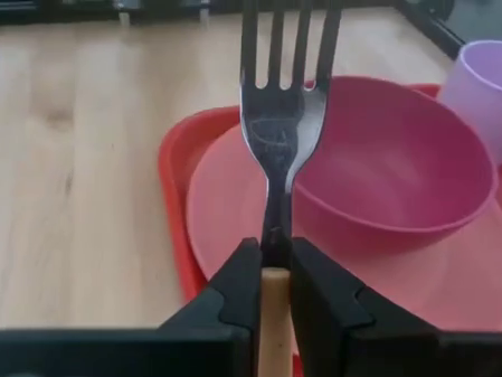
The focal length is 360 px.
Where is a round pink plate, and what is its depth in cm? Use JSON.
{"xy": [451, 280], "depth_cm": 26.0}
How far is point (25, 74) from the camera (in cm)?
39.6
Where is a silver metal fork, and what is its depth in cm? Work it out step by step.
Position in the image: (282, 112)
Edge pixels: (243, 130), (320, 134)
Apparent size = √((320 - 243)² + (134 - 130)²) = 77 px
Actual size ≈ 2.2 cm
Distance = focal length × actual size / apparent size = 360 × 2.2 / 77 = 10.3 cm
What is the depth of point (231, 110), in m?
0.34
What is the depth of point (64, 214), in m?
0.28
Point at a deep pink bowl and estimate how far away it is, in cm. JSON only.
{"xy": [396, 180], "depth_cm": 28.7}
